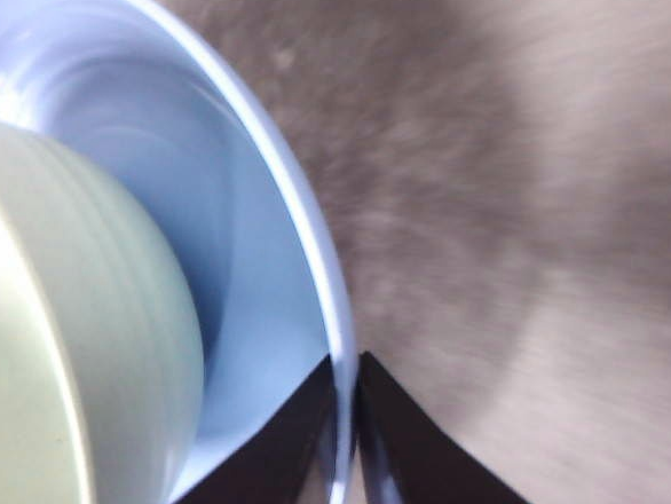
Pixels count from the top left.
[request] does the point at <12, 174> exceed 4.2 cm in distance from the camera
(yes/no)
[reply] Yes.
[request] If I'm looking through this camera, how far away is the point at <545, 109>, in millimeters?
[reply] 136 mm.
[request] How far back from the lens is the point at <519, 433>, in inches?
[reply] 5.8 in.
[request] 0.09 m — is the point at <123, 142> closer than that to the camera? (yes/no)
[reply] No.
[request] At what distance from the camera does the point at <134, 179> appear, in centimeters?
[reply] 16.5 cm.
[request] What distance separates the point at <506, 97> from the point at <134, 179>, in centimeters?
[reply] 11.5 cm.
